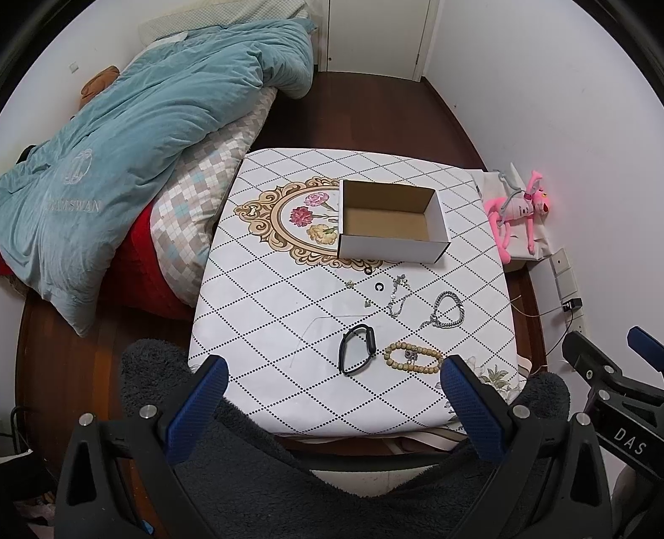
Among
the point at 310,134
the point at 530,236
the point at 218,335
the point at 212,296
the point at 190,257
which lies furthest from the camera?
the point at 310,134

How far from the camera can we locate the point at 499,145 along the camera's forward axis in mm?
991

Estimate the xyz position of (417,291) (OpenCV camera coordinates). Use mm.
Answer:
(143, 36, 413)

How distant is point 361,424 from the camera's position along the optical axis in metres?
0.317

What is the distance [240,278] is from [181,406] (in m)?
0.361

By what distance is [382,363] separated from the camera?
0.358 m

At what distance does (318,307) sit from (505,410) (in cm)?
34.1

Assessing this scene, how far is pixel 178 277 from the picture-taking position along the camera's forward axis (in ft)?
1.494

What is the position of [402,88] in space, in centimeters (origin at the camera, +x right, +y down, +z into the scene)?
(58.8, -153.5, 172.7)

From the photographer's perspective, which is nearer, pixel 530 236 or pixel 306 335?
pixel 306 335

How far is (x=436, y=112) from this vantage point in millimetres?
1564

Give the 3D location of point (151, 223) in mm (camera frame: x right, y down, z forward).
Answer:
(-350, -93, 406)

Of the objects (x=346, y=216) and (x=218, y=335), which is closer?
(x=218, y=335)

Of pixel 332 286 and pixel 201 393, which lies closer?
pixel 201 393

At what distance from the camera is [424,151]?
51.17 inches

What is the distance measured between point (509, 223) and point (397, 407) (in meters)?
0.872

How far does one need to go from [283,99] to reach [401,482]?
201.7 centimetres

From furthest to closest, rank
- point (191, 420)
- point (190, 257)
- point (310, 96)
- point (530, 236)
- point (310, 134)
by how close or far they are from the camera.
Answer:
point (310, 96), point (310, 134), point (530, 236), point (190, 257), point (191, 420)

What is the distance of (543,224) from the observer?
745 millimetres

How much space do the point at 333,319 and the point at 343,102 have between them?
168.3 centimetres

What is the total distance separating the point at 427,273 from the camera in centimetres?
43.0

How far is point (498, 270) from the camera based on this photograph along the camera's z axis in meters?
0.439

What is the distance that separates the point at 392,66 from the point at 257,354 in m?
2.479
